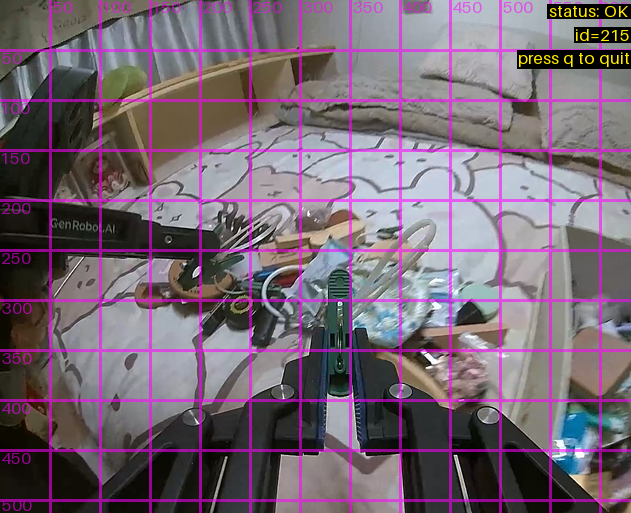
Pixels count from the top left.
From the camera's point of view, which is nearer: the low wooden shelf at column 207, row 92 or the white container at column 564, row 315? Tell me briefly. The white container sits closer.
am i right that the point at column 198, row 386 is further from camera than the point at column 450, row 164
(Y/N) N
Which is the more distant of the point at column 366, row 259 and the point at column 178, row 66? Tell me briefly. The point at column 178, row 66 is deeper.
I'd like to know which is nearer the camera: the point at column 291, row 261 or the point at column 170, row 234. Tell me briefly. Closer: the point at column 170, row 234
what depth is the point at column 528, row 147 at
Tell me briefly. Approximately 0.588 metres.
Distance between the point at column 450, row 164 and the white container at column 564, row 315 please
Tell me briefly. roughly 0.548 metres
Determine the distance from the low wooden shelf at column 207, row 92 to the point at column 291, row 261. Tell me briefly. My estimate is 1.032 metres.
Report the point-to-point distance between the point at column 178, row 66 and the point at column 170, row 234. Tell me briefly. 1.210 metres or so.
